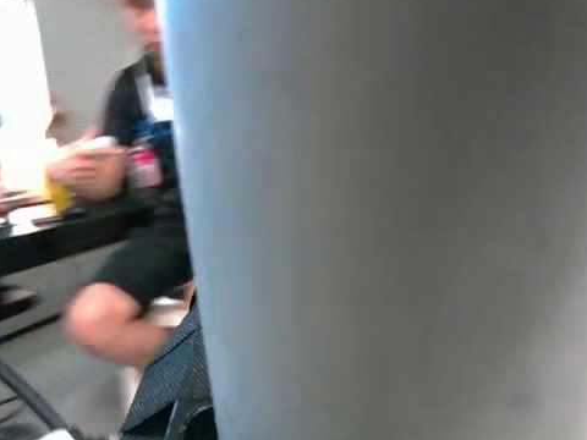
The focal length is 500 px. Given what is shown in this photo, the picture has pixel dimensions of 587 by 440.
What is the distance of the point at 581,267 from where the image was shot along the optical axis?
0.151ft

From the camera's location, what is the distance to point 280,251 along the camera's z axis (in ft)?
0.165

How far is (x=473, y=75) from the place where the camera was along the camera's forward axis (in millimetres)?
39

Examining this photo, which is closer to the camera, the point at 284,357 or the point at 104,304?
the point at 284,357

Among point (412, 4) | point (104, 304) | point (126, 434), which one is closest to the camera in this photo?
point (412, 4)

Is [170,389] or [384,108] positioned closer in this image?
[384,108]

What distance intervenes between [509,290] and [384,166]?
0.017 meters

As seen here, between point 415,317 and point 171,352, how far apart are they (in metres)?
0.042

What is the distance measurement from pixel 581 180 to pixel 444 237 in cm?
1.3

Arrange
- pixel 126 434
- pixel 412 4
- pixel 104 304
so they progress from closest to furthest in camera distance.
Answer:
pixel 412 4, pixel 126 434, pixel 104 304

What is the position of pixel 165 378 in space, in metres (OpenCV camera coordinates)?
(-0.018, 0.022, 0.071)

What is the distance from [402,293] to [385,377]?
0.034 feet

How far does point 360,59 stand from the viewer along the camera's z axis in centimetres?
4.1

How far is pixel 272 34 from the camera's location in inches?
1.66

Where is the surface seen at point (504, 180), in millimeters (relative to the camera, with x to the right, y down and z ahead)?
(18, -3, 42)

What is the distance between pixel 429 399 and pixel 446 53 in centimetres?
3.5

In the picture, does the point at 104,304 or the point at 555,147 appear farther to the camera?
the point at 104,304

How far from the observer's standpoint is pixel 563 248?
0.045 meters

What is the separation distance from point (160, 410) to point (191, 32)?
0.156ft

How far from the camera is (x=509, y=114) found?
0.040m

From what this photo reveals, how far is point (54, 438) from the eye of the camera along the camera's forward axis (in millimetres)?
199

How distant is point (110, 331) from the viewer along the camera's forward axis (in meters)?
0.952

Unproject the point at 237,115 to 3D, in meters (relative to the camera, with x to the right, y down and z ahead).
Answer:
(-0.005, -0.010, 0.047)
